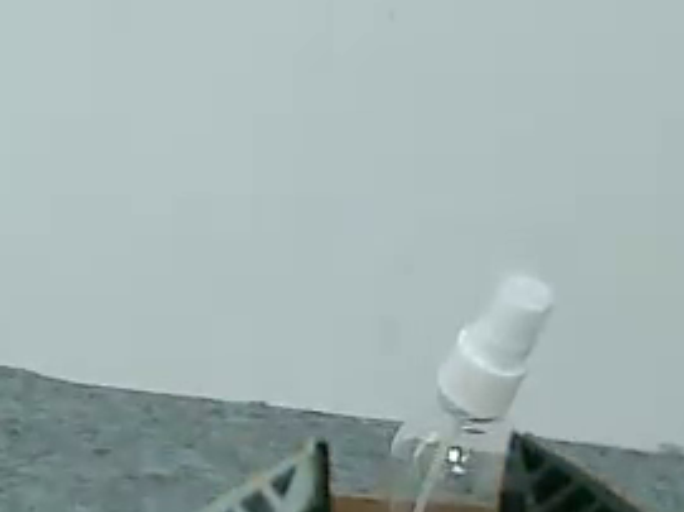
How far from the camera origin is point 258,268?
0.508 m

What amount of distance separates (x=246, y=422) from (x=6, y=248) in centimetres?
12.7

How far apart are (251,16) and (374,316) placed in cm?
14.3

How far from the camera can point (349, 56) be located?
18.55 inches

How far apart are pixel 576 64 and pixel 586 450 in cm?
19.2

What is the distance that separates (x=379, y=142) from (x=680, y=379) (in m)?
0.187

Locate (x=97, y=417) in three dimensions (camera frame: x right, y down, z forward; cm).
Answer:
(-10.4, 6.9, 49.5)

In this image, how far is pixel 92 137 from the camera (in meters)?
0.485

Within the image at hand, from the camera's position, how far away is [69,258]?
1.666 ft

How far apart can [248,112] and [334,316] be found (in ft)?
0.330

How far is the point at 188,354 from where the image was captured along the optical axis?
1.715 feet

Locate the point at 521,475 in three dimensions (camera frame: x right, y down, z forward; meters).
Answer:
(0.020, 0.024, 0.122)

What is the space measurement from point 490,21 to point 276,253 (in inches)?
5.39

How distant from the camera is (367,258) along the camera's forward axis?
0.506 meters

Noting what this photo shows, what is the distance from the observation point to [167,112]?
48.1 cm

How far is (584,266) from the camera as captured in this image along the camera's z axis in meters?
0.508

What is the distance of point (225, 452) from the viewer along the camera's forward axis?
48.3 cm

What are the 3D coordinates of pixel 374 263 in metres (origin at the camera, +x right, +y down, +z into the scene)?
(0.015, 0.003, 0.506)
